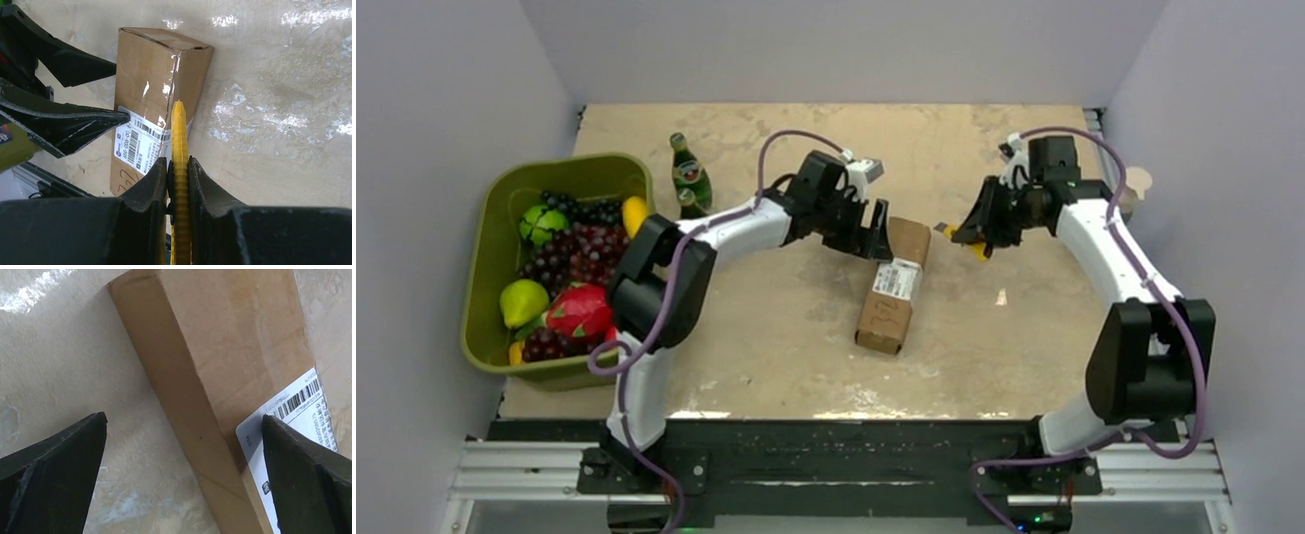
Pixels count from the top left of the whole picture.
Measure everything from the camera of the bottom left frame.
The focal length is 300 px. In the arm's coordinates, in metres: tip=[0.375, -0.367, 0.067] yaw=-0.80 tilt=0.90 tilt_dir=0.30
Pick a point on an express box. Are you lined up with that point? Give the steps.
Express box: pixel (225, 337)
Spot straight below the gripper: (144, 403)
Offset right in the image ≈ 0.011 m
Offset up in the image ≈ 0.040 m
Image right, in the arm's axes = (cos(yaw), sin(yaw)) = (cos(-0.80), sin(-0.80)) = (0.697, -0.717)
Image up, in the arm's axes = (-sin(yaw), cos(yaw)) = (0.717, 0.697)
Move = offset right · image right + offset up · image up = 0.011 · (0.697, -0.717) + 0.040 · (0.717, 0.697) = (0.036, 0.020) m
New position = tip + move = (0.375, -0.367) + (0.036, 0.020) = (0.411, -0.347) m
Distance to move = √(0.036² + 0.020²) = 0.041 m
Lined up (within 0.02 m)? 0.041 ≥ 0.02, so no
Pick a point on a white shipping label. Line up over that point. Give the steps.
White shipping label: pixel (299, 415)
Spot straight below the gripper: (144, 403)
Offset right in the image ≈ 0.065 m
Offset up in the image ≈ 0.000 m
Image right, in the arm's axes = (cos(yaw), sin(yaw)) = (cos(-0.80), sin(-0.80)) = (0.697, -0.717)
Image up, in the arm's axes = (-sin(yaw), cos(yaw)) = (0.717, 0.697)
Move = offset right · image right + offset up · image up = 0.065 · (0.697, -0.717) + 0.000 · (0.717, 0.697) = (0.045, -0.047) m
New position = tip + move = (0.375, -0.367) + (0.045, -0.047) = (0.420, -0.414) m
Distance to move = √(0.045² + (-0.047)²) = 0.065 m
Lined up before the move (within 0.02 m)? 0.065 ≥ 0.02, so no
